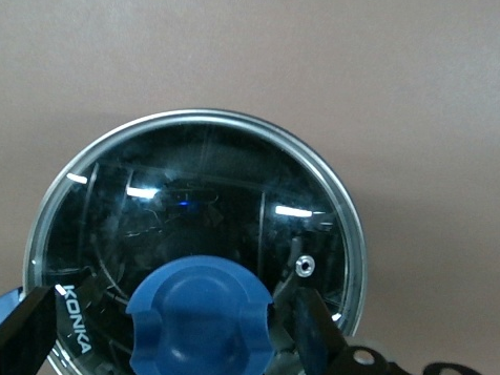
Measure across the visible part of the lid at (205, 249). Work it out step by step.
Real span ≈ 16.4 cm
Edges: (27, 249), (363, 249)
Span in the image = 363 − 27 = 336 px
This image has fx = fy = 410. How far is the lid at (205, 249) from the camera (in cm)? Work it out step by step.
Distance from the camera = focal length × real span / span in the image = 410 × 16.4 / 336 = 20.0 cm
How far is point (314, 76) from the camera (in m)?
0.285
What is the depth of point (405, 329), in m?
0.314
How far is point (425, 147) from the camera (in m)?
0.295
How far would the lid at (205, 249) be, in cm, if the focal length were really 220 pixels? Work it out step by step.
Distance from the camera = focal length × real span / span in the image = 220 × 16.4 / 336 = 10.7 cm
